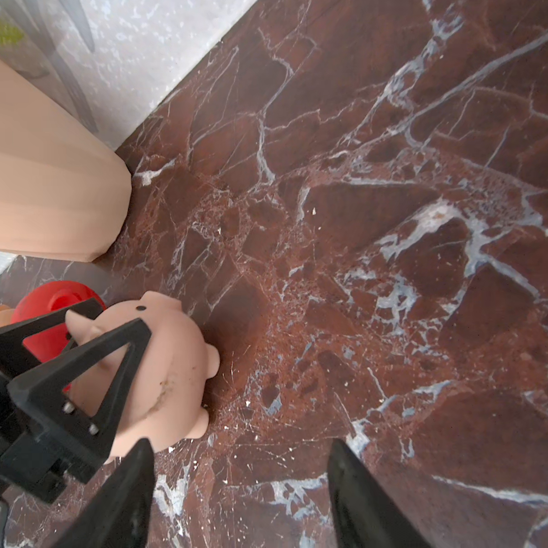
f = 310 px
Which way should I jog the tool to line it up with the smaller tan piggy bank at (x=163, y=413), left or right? left
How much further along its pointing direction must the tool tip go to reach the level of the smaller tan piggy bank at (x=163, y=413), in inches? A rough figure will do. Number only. 4
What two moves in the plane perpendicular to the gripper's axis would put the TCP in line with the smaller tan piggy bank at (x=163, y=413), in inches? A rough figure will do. left by 2 and down by 4
